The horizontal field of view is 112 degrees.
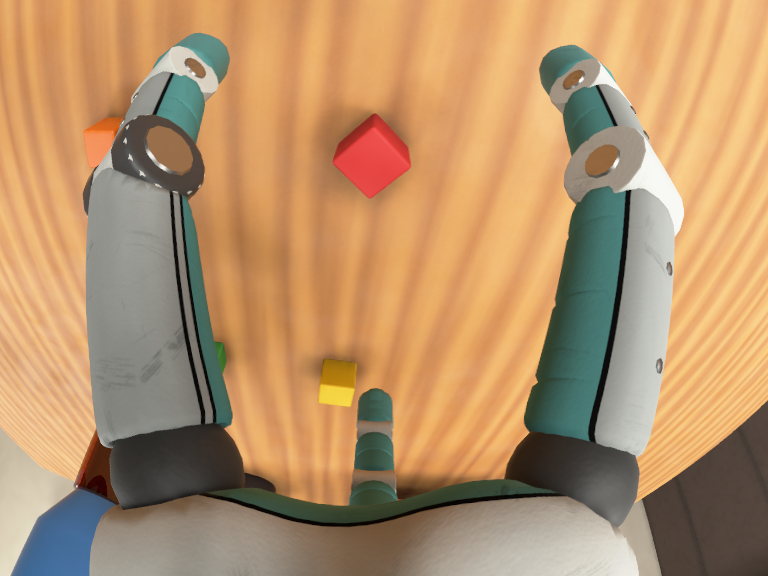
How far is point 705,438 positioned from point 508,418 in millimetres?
494

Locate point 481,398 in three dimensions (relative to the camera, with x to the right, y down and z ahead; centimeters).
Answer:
(10.0, 11.3, 38.1)

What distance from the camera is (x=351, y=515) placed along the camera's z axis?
4.4 cm

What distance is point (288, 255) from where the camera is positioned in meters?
0.27

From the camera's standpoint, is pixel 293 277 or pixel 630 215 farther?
pixel 293 277

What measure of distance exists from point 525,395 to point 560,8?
0.35 metres

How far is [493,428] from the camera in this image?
16.70 inches

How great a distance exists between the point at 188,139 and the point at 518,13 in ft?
0.61

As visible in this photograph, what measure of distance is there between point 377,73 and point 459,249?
0.421ft

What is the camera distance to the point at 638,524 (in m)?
2.22

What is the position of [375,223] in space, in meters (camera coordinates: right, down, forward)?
(-0.005, -0.042, 0.251)

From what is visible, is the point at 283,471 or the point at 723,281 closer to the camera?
the point at 723,281

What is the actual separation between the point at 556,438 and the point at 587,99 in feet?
0.22

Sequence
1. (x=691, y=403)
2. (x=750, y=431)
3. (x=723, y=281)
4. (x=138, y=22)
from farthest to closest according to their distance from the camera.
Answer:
(x=750, y=431) → (x=691, y=403) → (x=723, y=281) → (x=138, y=22)

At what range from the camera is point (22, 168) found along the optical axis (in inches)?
8.16

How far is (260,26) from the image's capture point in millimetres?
168

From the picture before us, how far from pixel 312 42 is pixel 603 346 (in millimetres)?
201

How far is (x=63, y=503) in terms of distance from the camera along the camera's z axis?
0.25 metres

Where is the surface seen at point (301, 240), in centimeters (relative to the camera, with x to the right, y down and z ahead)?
(-5.6, -3.2, 25.9)

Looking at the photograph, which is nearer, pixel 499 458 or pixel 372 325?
pixel 372 325

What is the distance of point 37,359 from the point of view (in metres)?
0.37

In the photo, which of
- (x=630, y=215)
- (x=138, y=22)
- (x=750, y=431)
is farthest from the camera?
(x=750, y=431)

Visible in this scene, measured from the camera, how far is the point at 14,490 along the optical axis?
4.978 ft
